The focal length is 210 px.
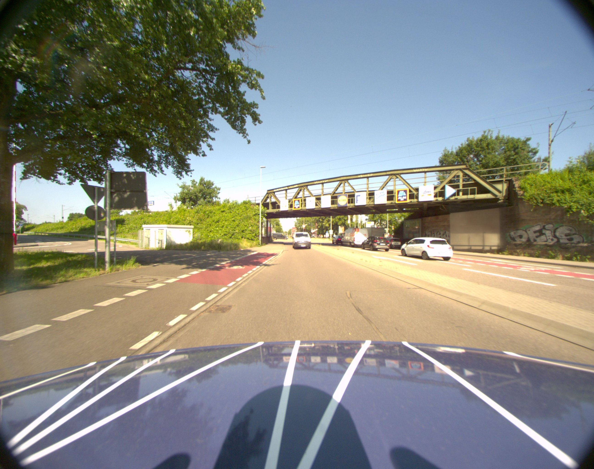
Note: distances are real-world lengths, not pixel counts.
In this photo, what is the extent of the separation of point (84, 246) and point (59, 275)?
2148 centimetres

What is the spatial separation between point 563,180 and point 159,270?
26.8 metres

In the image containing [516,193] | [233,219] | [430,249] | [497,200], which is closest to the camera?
[430,249]

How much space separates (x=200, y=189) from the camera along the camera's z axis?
6715 centimetres

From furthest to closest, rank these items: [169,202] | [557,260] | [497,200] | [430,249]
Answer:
[169,202]
[497,200]
[557,260]
[430,249]

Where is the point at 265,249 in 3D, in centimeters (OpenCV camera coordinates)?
(-329, 135, 2135)

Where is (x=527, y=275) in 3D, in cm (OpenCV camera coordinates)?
(989, 169, 902)

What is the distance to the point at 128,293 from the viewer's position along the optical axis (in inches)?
221

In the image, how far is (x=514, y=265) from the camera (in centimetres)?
1274

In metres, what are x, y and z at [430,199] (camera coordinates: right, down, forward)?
(13.22, -3.68, 20.76)

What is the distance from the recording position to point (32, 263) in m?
10.8

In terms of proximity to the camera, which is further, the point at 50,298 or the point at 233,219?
the point at 233,219

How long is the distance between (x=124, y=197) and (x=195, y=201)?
67444mm

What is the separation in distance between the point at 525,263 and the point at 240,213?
96.0 ft

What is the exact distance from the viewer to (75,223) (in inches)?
2901

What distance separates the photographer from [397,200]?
22479 mm

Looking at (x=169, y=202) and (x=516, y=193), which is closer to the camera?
(x=516, y=193)

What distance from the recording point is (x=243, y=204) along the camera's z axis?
33.0m

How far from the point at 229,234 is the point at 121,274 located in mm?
17909

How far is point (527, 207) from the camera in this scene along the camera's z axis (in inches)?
627

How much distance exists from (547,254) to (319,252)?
1624cm

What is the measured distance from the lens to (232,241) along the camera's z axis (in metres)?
23.9

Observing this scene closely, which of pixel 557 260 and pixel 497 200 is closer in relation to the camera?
pixel 557 260
